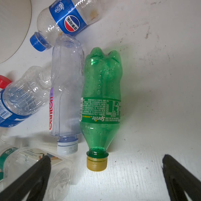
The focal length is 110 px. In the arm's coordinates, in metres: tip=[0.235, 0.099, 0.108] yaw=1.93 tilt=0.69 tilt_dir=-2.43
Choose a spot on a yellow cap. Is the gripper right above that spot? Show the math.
Yellow cap: at (97, 164)
Spot straight below the gripper: (122, 140)
Error right in the picture ≈ -0.029 m
Error up in the picture ≈ -0.022 m
Picture right, in the arm's axes = (cos(yaw), sin(yaw)) = (cos(1.93), sin(1.93)) = (-0.352, 0.936)
Picture up, in the arm's axes = (-sin(yaw), cos(yaw)) = (-0.936, -0.352)
Move = error right · picture right + error up · picture up = -0.029 · (-0.352, 0.936) + (-0.022) · (-0.936, -0.352) = (0.031, -0.019) m
Goal = tip + move = (0.235, 0.099) + (0.031, -0.019) = (0.266, 0.080) m
Distance to move = √(0.031² + (-0.019)²) = 0.036 m
Lined up (within 0.02 m)? 0.036 ≥ 0.02, so no
